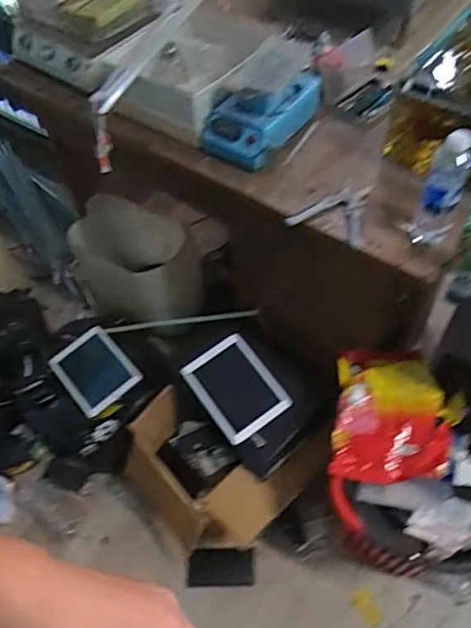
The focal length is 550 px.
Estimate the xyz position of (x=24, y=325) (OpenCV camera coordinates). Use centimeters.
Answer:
(-61.0, 3.4, 158.7)

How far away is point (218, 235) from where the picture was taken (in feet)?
5.71

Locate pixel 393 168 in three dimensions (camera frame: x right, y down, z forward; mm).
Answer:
(303, -278, 1046)

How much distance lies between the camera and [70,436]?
1469 millimetres

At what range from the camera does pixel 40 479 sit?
1477 millimetres

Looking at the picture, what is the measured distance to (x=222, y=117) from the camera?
3.444 ft

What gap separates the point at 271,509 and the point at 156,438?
343mm

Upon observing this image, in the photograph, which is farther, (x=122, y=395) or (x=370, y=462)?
(x=122, y=395)

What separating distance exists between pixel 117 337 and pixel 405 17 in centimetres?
181.3

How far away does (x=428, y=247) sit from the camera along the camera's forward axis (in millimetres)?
943

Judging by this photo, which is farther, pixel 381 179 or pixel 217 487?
pixel 217 487

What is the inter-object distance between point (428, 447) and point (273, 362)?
49.6 cm

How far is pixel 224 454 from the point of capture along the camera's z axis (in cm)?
141.4

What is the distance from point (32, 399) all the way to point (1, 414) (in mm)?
117

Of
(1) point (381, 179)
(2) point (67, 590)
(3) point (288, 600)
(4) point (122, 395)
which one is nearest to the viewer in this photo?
(2) point (67, 590)

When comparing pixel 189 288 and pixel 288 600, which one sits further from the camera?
pixel 189 288

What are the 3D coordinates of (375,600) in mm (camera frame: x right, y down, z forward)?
(327, 667, 1269)

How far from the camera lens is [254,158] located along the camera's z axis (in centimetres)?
105.9

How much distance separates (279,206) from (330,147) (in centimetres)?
16.3

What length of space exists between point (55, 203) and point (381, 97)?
4.426ft

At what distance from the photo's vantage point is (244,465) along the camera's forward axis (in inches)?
51.18

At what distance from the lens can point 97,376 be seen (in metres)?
1.49

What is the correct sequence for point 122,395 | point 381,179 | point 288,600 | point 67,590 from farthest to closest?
1. point 122,395
2. point 288,600
3. point 381,179
4. point 67,590
